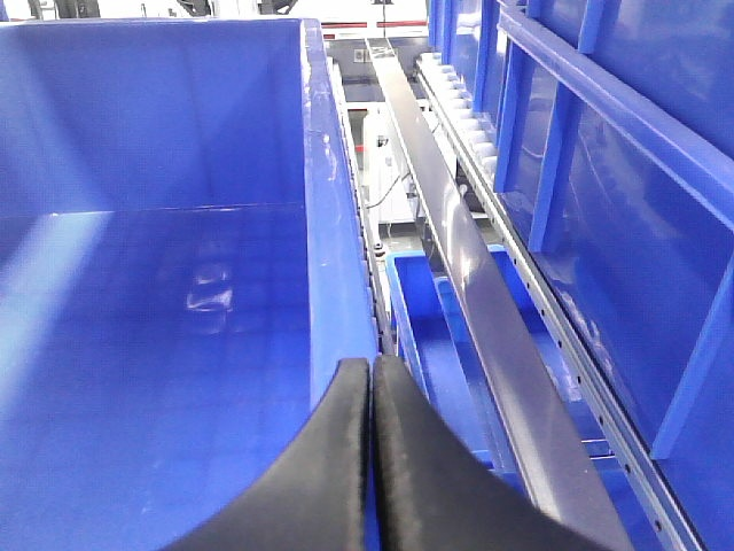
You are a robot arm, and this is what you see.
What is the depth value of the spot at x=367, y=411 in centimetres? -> Close to 9.7 cm.
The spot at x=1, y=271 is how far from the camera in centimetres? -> 45.7 cm.
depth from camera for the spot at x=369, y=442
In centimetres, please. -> It's about 10.3 cm away.
